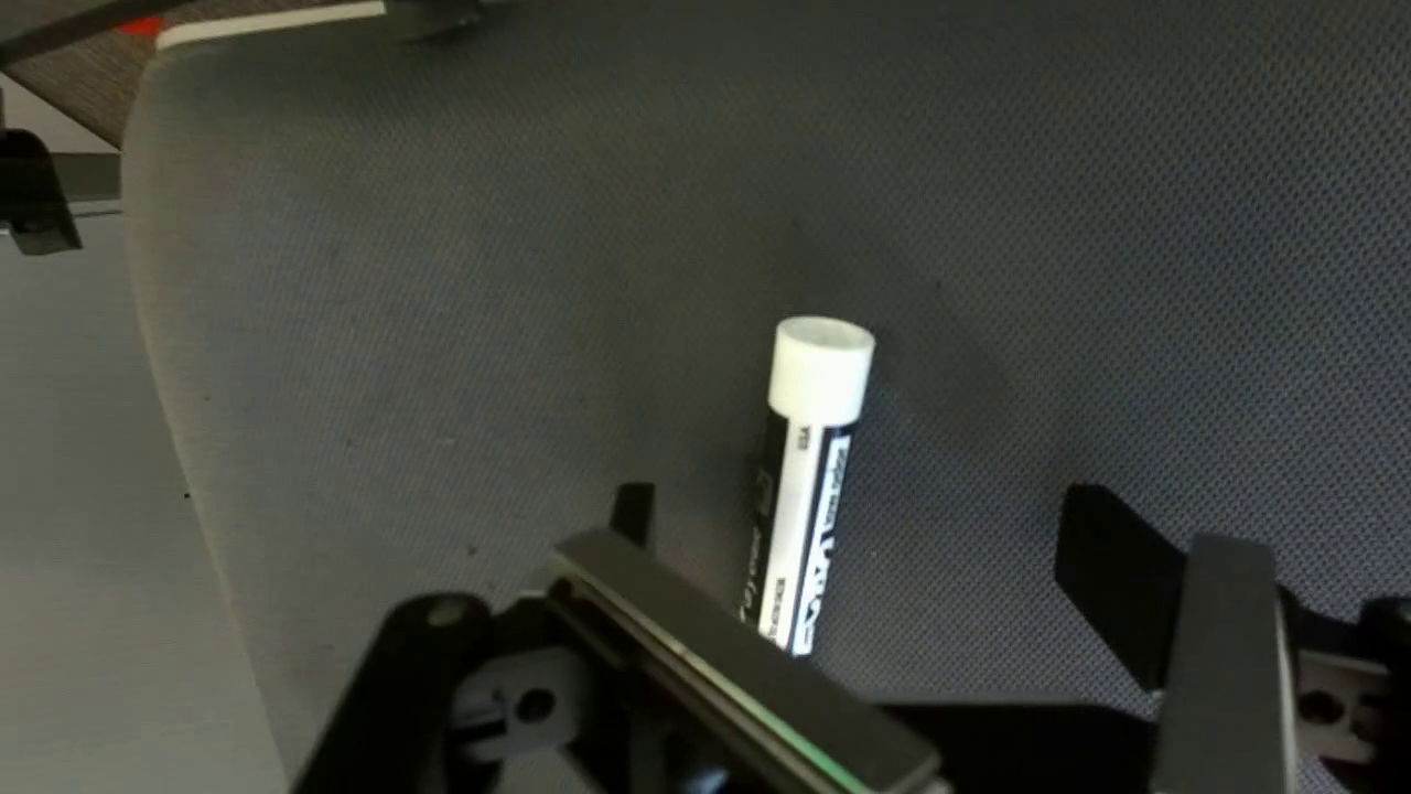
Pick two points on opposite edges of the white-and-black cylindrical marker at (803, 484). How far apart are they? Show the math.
Actual size ≈ 1.8 cm
Edge pixels: (757, 475), (840, 492)
Apparent size = √((840 − 757)² + (492 − 475)²) = 85 px
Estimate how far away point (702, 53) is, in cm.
15.8
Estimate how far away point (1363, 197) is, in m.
0.145
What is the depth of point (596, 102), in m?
0.164
